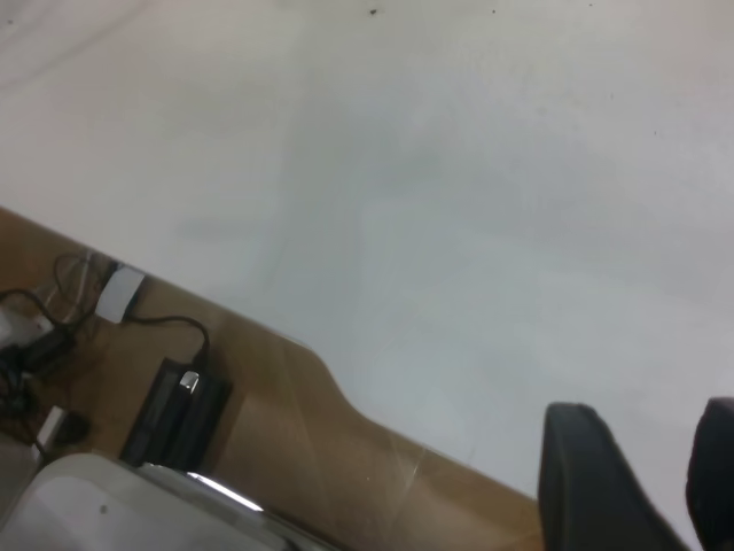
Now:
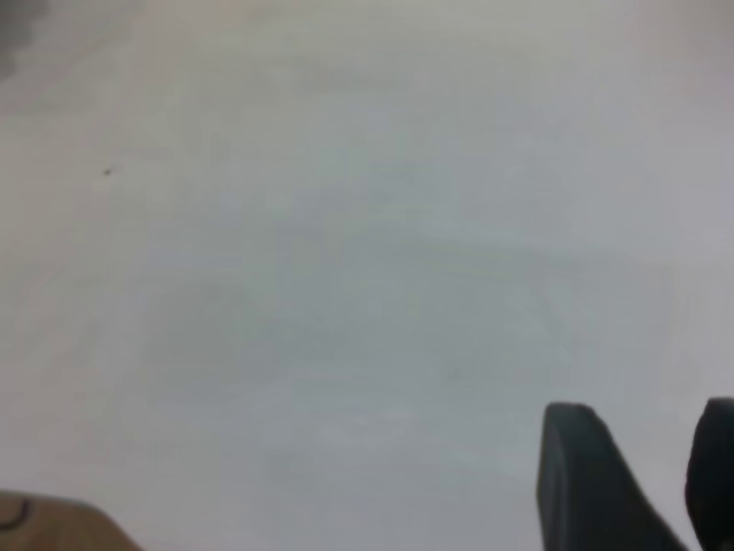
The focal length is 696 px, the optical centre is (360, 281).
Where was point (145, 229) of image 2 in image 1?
[396, 89]
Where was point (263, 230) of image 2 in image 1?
[520, 114]
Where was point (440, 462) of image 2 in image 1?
[661, 418]
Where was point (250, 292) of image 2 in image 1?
[492, 183]
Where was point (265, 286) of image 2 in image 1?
[509, 180]
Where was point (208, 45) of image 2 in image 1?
out of view
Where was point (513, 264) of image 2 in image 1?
out of view
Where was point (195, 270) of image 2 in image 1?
[439, 146]
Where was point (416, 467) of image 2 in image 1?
[632, 416]
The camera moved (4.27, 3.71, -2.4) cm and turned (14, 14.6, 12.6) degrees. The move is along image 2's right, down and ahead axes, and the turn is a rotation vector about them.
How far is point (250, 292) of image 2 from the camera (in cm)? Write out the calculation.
Match in image 1: (492, 183)
Lens distortion: small
With the camera's turn undone = (492, 183) rotated by (-14, -14.6, -12.6) degrees = (308, 347)
Disparity in x = 308 - 250 = 58 px
Pixels from centre = 308 - 360 = -52 px
Depth = (focal length × move right - pixels from centre × move ahead) / disparity = (696 × 4.27 - (-52) × (-2.4)) / 58 = (2971.92 - 124.8) / 58 = 2847.12 / 58 = 49.1 cm
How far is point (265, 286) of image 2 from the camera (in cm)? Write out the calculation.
Match in image 1: (509, 180)
Lens distortion: small
With the camera's turn undone = (509, 180) rotated by (-14, -14.6, -12.6) degrees = (323, 341)
Disparity in x = 323 - 265 = 58 px
Pixels from centre = 323 - 360 = -37 px
Depth = (focal length × move right - pixels from centre × move ahead) / disparity = (696 × 4.27 - (-37) × (-2.4)) / 58 = (2971.92 - 88.8) / 58 = 2883.12 / 58 = 49.7 cm
